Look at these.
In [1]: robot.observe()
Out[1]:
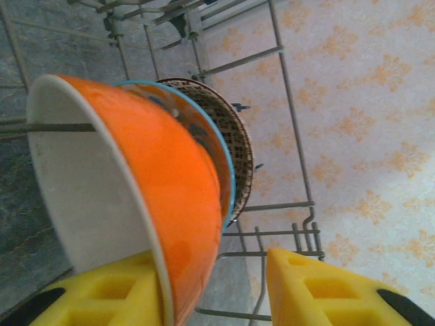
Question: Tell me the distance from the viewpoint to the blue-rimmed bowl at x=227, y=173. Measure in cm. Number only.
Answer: 14.3

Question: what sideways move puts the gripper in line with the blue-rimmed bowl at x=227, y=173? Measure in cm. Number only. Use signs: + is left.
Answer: -0.4

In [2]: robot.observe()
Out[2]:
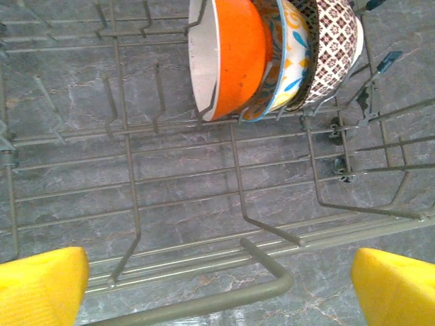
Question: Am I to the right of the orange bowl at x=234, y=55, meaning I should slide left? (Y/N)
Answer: N

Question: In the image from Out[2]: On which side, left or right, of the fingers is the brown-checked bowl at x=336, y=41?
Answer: right

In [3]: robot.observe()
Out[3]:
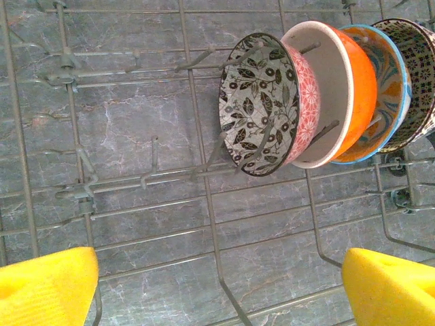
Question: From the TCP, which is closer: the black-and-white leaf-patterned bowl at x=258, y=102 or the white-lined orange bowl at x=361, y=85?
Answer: white-lined orange bowl

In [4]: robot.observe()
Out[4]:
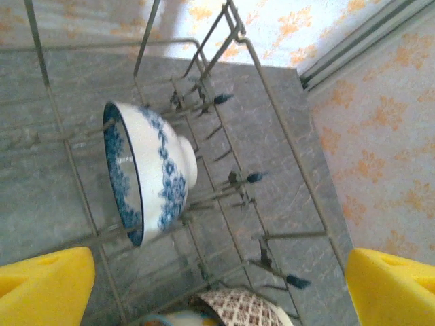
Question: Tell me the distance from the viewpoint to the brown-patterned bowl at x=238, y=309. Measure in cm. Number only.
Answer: 20.1

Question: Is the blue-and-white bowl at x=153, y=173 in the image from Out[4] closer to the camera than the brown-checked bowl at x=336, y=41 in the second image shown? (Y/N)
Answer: Y

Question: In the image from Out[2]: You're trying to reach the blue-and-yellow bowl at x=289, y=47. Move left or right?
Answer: right

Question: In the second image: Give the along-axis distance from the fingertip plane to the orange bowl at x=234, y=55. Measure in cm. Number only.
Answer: 13.5

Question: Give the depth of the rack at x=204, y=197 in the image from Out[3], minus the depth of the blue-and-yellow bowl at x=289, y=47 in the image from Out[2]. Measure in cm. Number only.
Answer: 8.1

